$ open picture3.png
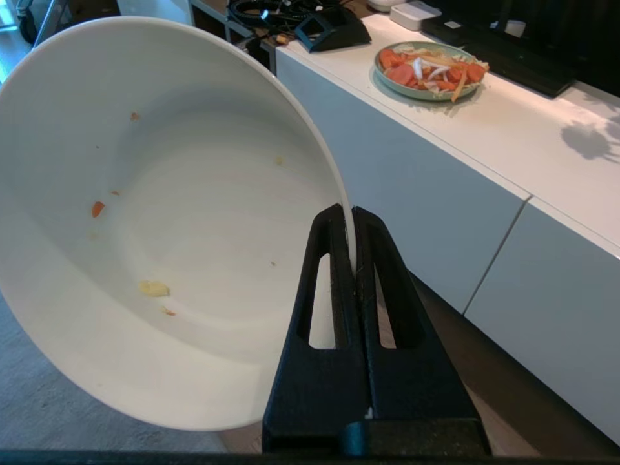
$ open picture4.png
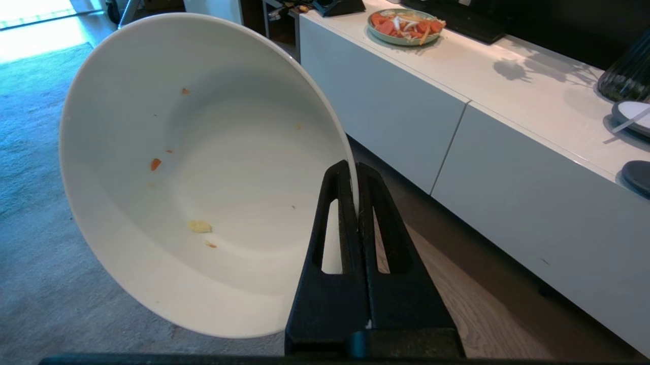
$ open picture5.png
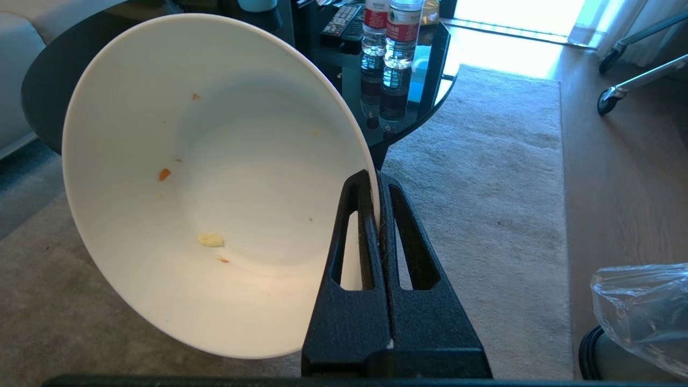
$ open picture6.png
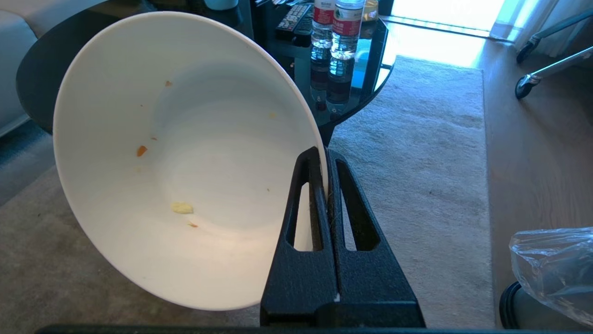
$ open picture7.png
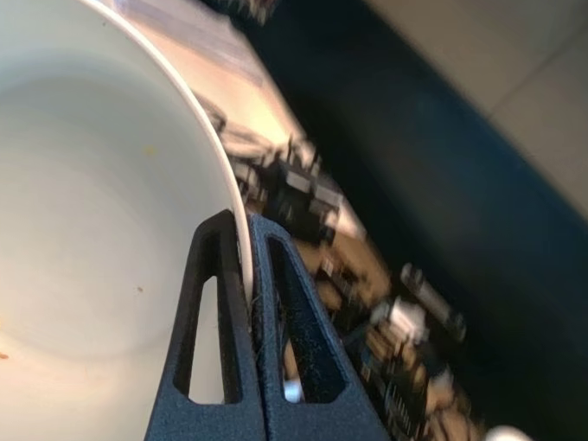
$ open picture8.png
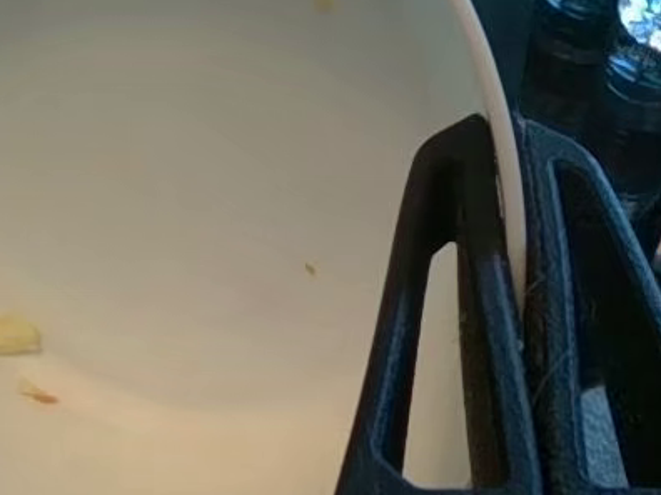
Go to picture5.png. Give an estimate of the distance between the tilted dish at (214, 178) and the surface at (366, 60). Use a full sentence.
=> The distance of the tilted dish at (214, 178) from the surface at (366, 60) is about 66.7cm.
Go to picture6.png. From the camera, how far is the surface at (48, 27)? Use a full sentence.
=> From the look of it, the surface at (48, 27) is 104.4cm from the camera.
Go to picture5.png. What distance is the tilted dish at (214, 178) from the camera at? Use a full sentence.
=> The z-distance from the camera to the tilted dish at (214, 178) is 17.2cm.
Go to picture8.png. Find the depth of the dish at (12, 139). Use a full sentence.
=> The depth of the dish at (12, 139) is 17.6cm.
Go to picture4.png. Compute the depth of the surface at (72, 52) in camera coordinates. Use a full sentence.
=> The distance between the lens and the surface at (72, 52) is 160.1cm.
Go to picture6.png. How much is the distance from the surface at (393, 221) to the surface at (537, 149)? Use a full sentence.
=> Measured in 3D, the distance from the surface at (393, 221) to the surface at (537, 149) is 71.2cm.
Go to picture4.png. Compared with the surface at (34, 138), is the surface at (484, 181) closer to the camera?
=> yep
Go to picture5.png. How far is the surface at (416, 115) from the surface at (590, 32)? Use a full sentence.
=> A straight line from the surface at (416, 115) to the surface at (590, 32) would be 161.4cm long.
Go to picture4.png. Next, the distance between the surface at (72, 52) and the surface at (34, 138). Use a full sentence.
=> The direct distance between the surface at (72, 52) and the surface at (34, 138) works out to 67.1cm.
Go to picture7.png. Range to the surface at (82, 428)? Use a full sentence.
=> The z-distance from the camera to the surface at (82, 428) is 16.0cm.
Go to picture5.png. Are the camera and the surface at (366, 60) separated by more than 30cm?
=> yep
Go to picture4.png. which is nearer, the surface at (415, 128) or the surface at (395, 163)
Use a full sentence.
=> Between the surface at (415, 128) and the surface at (395, 163), the lens is nearest to the surface at (415, 128).
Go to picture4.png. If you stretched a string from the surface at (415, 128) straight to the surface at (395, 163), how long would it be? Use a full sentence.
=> The real-world distance between the surface at (415, 128) and the surface at (395, 163) is approximately 15.3cm.
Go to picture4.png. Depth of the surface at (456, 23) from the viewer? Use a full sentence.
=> The surface at (456, 23) is at a depth of 89.1cm.
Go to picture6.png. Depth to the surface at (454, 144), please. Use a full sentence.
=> Relative to the camera, the surface at (454, 144) sits at a depth of 116.4cm.
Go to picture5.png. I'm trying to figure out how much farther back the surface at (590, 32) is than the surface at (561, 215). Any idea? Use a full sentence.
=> The depth gap between the surface at (561, 215) and the farther surface at (590, 32) is 62.9cm.
